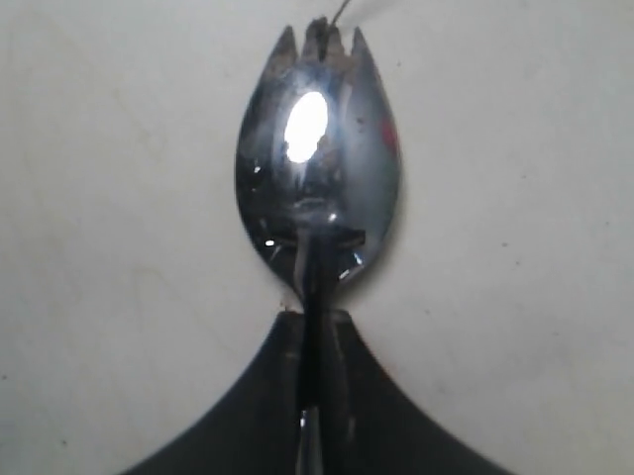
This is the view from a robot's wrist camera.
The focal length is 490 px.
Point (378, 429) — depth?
7.0 centimetres
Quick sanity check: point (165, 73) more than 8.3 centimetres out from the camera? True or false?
True
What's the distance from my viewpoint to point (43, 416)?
13.5 centimetres
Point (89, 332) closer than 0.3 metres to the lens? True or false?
True
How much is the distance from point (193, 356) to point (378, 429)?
7.4 centimetres
